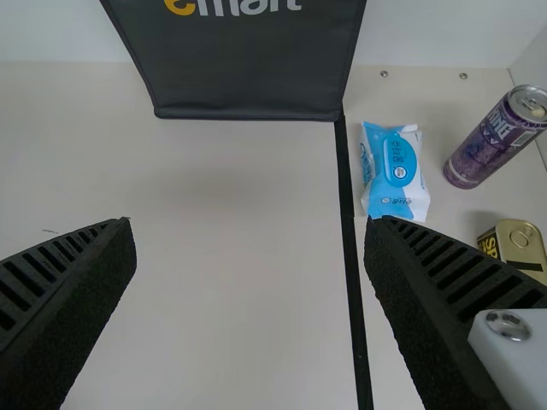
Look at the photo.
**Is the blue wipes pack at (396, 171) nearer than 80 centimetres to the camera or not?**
yes

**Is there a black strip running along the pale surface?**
Yes, a black strip runs along the surface.

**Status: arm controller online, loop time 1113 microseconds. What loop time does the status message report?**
1113 microseconds

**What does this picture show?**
A gripper's two dark ridged fingers reach over a pale surface with a blue and white packet, a purple drink can and a small gold tin on the right, and a dark panel with partly cut-off lettering at the top.

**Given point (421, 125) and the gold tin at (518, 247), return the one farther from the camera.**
point (421, 125)

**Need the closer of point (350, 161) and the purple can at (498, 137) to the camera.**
the purple can at (498, 137)

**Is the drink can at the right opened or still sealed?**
The drink can looks sealed, with its top still closed.

